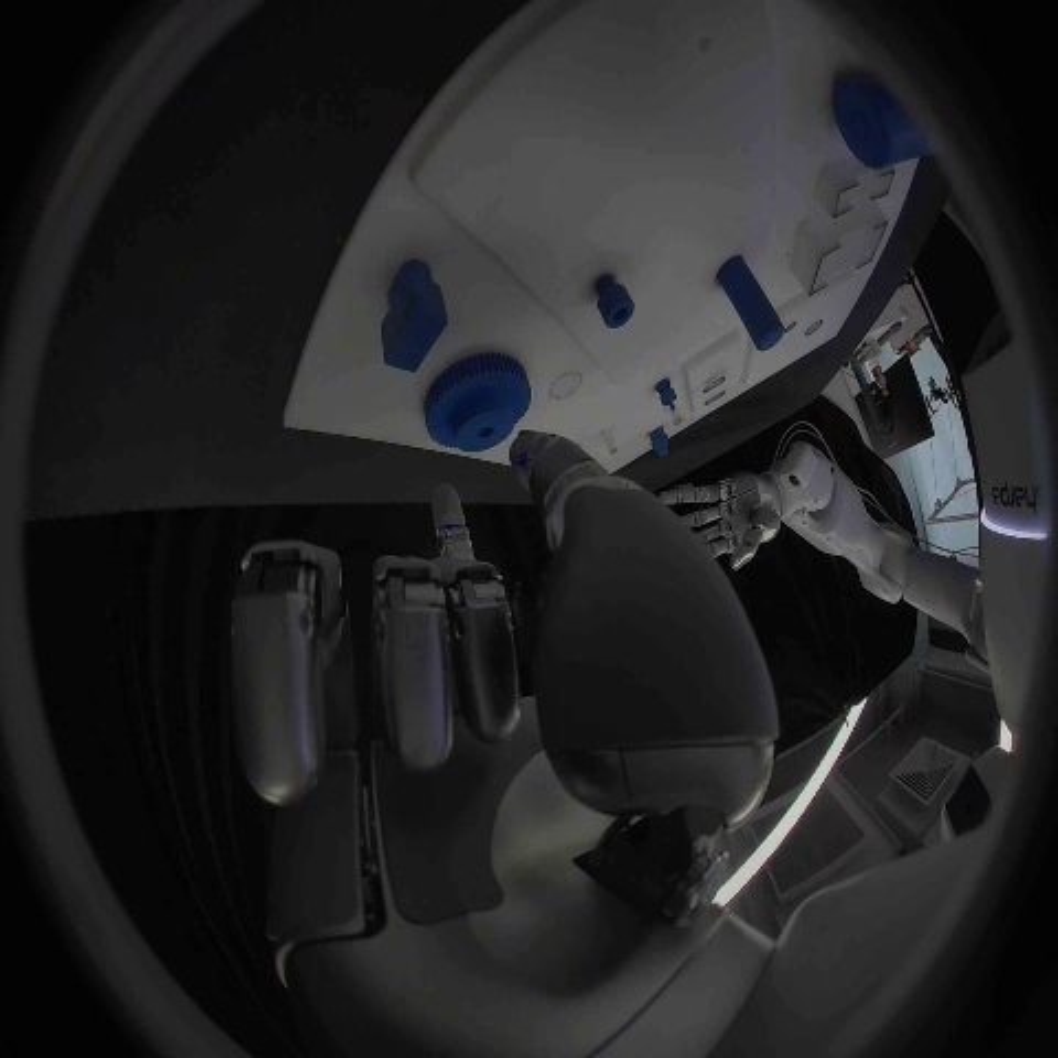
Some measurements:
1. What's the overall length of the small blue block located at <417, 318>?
0.031 m
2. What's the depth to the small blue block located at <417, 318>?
0.077 m
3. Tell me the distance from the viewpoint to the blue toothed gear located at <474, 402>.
0.144 m
